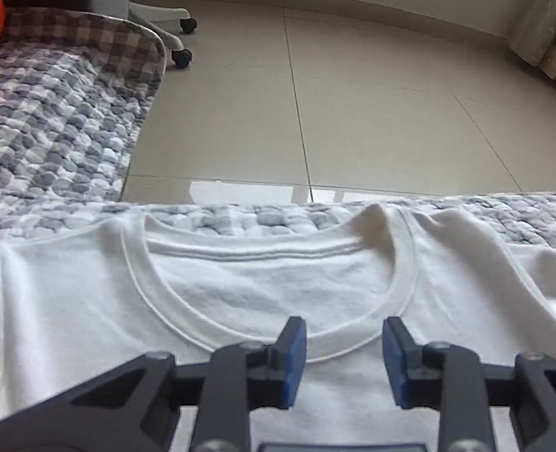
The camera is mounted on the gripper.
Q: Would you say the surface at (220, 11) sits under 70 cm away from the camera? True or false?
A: False
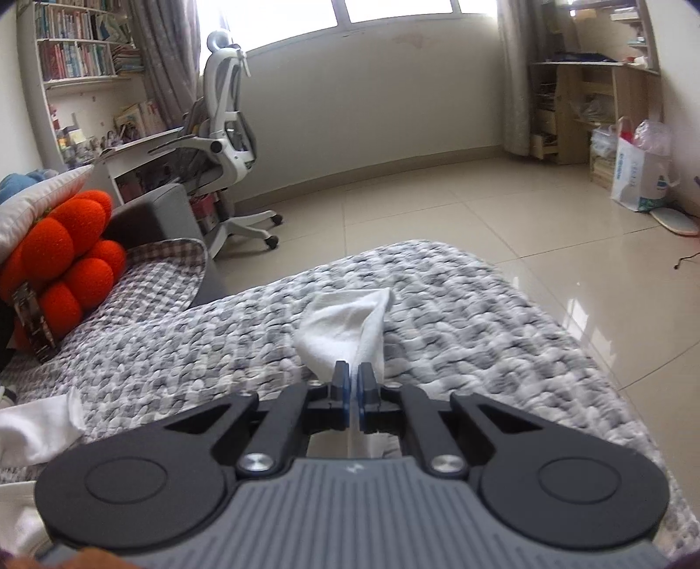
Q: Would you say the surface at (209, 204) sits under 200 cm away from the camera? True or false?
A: True
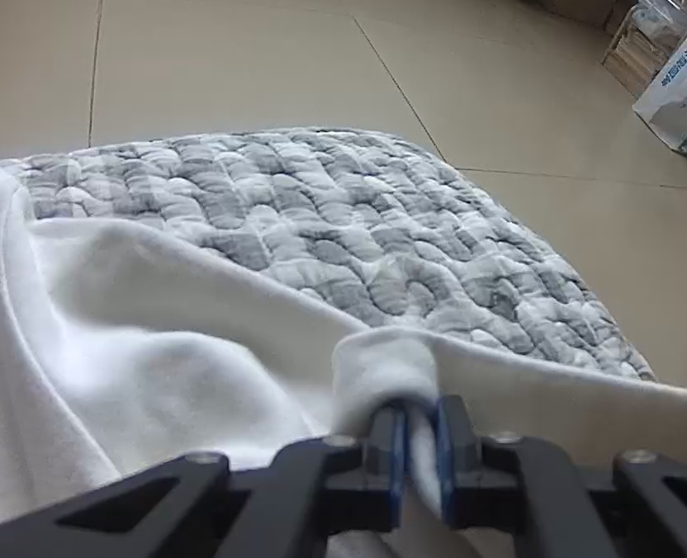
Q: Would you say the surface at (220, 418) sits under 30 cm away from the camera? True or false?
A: True
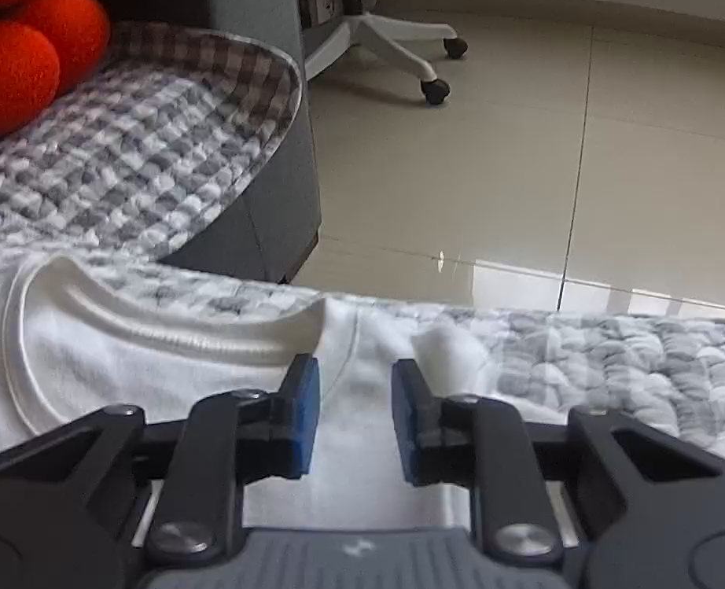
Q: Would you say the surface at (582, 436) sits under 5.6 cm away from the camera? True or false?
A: False
